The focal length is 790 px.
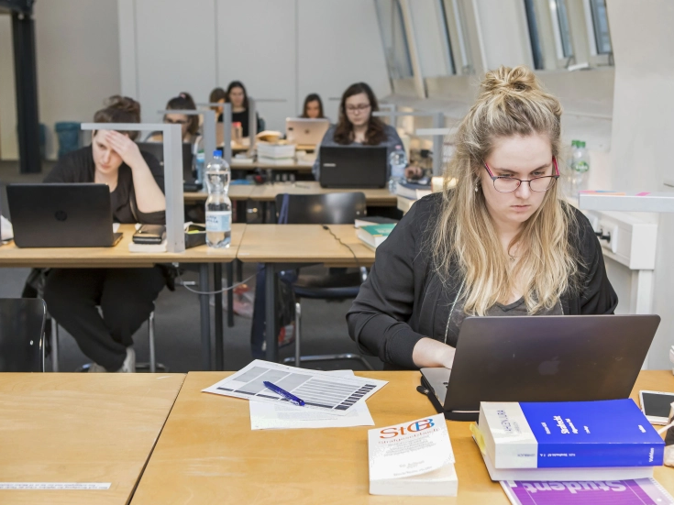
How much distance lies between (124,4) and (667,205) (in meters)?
9.52

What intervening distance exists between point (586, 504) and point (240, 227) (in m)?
2.53

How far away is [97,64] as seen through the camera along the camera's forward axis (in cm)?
1227

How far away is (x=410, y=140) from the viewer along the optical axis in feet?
26.3

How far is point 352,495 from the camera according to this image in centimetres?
114

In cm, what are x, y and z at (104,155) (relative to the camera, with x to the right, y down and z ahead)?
(-93, -39, 318)

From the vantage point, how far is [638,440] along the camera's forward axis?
3.73 feet

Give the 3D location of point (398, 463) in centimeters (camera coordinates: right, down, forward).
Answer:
(9, 31, 118)

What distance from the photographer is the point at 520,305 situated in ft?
5.67

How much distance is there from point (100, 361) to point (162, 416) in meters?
1.71

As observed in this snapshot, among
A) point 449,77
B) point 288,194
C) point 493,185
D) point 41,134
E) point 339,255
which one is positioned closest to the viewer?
point 493,185

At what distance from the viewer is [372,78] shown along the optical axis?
10.0 metres

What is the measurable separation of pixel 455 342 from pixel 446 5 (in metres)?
6.26

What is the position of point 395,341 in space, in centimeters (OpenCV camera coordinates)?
(13, 19, 172)

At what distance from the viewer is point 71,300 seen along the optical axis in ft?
9.94

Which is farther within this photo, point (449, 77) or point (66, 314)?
point (449, 77)

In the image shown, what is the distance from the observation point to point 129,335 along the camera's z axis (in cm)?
309

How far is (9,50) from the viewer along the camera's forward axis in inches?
504

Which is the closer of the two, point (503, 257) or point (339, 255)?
point (503, 257)

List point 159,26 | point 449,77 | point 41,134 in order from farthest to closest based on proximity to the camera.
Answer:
point 41,134 > point 159,26 > point 449,77

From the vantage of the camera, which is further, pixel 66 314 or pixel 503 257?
pixel 66 314

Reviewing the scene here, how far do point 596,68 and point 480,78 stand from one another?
2.43 meters

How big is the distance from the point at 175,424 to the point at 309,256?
153 centimetres
